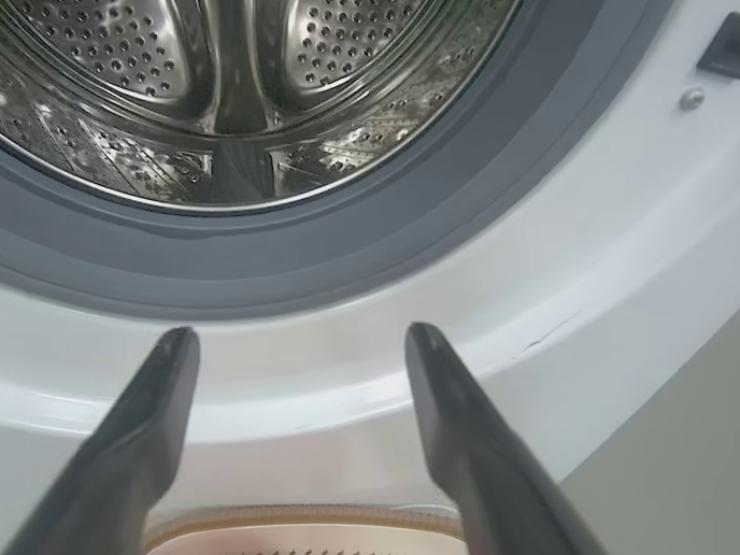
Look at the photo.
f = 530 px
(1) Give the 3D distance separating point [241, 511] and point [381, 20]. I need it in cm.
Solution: 39.9 centimetres
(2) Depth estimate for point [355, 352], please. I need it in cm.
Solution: 30.1 centimetres
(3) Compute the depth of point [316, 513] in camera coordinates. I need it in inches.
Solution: 14.3 inches
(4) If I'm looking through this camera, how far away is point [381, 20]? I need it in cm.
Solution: 44.4 centimetres
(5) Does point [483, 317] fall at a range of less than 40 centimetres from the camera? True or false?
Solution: true
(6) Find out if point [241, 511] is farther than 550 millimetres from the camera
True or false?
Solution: false
